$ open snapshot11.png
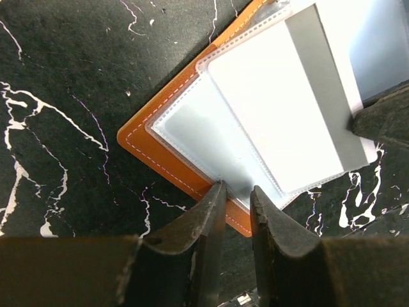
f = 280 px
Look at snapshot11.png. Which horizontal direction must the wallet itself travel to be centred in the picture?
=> left
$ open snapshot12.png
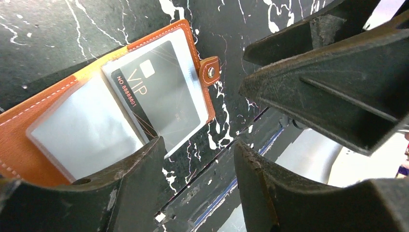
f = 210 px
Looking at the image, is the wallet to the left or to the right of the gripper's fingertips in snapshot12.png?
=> left
